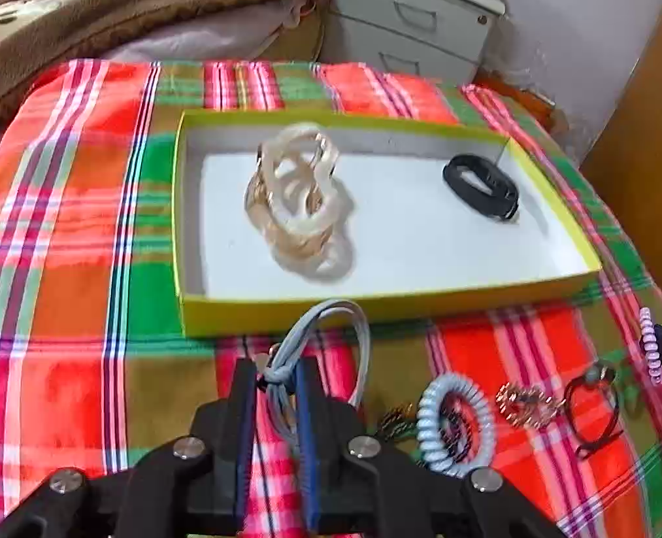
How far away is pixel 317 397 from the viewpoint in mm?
99

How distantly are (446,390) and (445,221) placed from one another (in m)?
0.135

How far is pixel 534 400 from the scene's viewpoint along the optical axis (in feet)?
0.683

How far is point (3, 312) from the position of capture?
156 mm

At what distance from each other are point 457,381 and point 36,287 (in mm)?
224

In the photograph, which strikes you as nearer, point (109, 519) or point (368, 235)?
point (109, 519)

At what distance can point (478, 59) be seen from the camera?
83.1 centimetres

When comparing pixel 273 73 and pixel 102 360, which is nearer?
pixel 102 360

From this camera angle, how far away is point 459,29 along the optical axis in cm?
78.6

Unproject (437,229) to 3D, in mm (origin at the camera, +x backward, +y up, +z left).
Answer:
(-270, 27, -74)

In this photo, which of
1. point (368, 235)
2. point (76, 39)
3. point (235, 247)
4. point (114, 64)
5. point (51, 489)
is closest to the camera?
point (51, 489)

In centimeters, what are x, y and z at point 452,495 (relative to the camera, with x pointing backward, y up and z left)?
(-7.1, -4.6, -2.6)

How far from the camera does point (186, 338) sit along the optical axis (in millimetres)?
181

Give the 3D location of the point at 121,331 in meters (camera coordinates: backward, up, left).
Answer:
(-0.173, -0.031, 0.100)

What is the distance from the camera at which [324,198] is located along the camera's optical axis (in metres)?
0.212

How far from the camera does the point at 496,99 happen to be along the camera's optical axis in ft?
1.497

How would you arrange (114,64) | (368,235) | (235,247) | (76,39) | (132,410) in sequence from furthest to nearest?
1. (76,39)
2. (114,64)
3. (368,235)
4. (235,247)
5. (132,410)

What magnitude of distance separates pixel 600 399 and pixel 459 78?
872 mm

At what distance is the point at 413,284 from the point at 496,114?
1.024 feet

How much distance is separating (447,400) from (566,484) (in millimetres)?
98

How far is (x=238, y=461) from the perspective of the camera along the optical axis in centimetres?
7.6

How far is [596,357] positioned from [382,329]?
0.574ft

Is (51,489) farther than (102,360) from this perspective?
No
